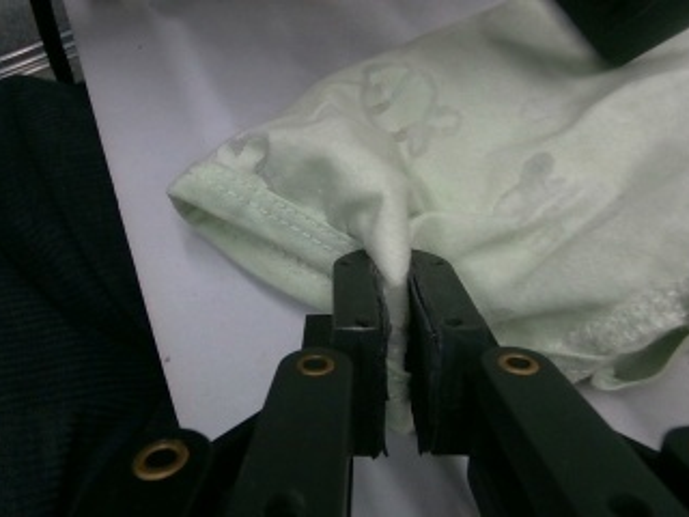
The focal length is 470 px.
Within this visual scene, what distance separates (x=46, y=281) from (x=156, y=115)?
0.119 m

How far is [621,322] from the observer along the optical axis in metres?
0.089

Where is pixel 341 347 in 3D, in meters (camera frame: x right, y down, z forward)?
(-0.001, 0.014, 0.074)

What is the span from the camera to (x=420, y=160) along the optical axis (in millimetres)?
114

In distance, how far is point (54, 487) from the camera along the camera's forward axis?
0.170m

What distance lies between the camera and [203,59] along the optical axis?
6.13 inches

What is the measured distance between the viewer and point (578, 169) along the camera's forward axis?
10.5 centimetres

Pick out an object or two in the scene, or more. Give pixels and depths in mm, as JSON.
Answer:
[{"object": "white table", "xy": [216, 313], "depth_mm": 119}, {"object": "dark sleeve", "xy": [1, 302], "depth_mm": 201}]

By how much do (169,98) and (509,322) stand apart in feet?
0.405

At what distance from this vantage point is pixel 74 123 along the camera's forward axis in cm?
25.4

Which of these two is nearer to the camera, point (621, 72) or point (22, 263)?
point (621, 72)

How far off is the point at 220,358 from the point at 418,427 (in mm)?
54

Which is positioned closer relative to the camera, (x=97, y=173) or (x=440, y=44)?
(x=440, y=44)

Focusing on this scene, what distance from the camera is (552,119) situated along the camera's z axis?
0.387 ft

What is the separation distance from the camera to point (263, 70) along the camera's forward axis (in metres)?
0.152

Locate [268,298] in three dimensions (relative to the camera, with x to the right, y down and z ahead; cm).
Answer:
(-1.7, 0.9, 10.6)

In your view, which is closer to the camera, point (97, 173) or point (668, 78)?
point (668, 78)

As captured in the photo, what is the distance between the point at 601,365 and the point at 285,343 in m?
0.068
